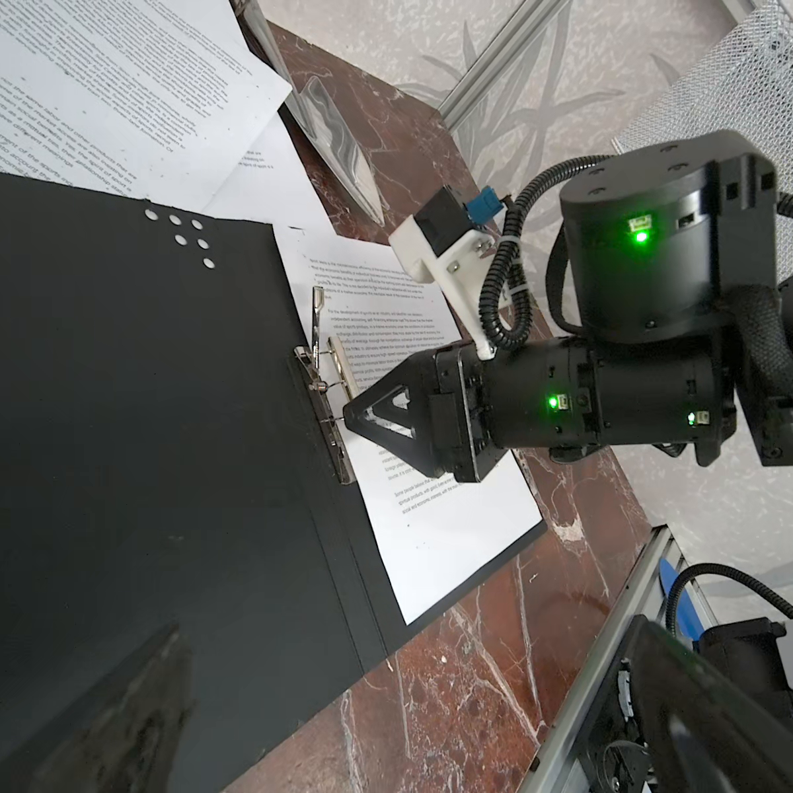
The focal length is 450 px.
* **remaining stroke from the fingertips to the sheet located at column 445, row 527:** 0.21m
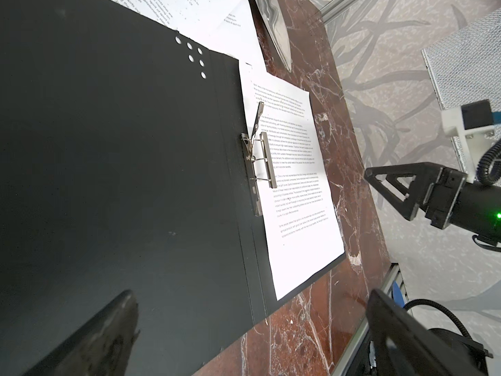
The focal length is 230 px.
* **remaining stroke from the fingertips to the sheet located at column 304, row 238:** 0.20m
